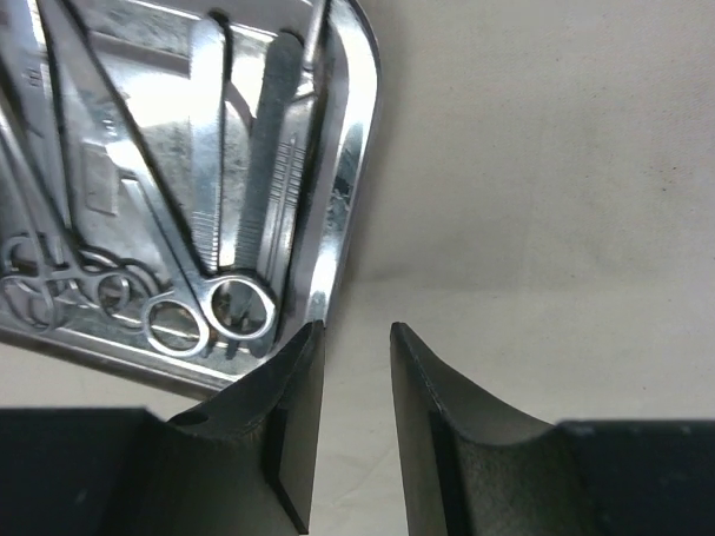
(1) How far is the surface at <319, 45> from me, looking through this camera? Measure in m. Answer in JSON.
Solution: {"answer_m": 0.138}
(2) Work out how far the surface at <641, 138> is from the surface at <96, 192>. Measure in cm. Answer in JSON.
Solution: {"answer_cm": 18.4}
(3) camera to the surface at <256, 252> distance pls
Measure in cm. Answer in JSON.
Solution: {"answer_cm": 17.2}
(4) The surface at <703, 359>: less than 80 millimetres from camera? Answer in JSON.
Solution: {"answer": false}
